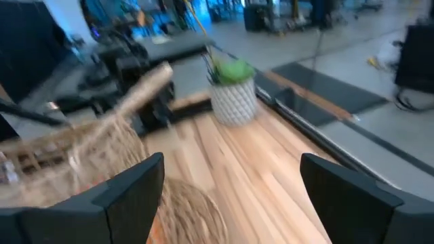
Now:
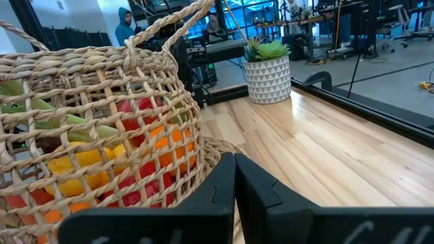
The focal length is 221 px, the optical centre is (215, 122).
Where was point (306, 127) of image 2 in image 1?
[273, 165]
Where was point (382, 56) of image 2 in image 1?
[337, 28]
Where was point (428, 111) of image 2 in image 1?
[374, 87]
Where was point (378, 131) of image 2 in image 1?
hidden
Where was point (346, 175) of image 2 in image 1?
[312, 236]
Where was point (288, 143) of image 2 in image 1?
[257, 188]
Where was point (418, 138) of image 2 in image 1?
hidden
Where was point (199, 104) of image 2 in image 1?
[163, 125]
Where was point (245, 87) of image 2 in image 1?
[209, 101]
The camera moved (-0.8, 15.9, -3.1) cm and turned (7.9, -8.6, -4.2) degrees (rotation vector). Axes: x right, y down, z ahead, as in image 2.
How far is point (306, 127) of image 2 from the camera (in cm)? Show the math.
In image 1: (273, 165)
Lens distortion: small
Without the rotation = (273, 165) rotated by (-7.9, 8.6, 4.2) degrees = (309, 207)
Parallax in y = 207 − 127 = 80 px
Pixels from centre = 207 − 122 = 85 px
Depth = (focal length × move down − pixels from centre × move ahead) / parallax = (221 × 15.9 − 85 × (-3.1)) / 80 = (3513.9 − (-263.5)) / 80 = 3777.4 / 80 = 47.2 cm
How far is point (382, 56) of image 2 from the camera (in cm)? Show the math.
In image 1: (337, 28)
Lens distortion: small
Without the rotation = (337, 28) rotated by (-7.9, 8.6, 4.2) degrees = (383, 65)
Parallax in y = 65 − 56 = 9 px, too small to triangulate
Depth ≈ 373.4 cm
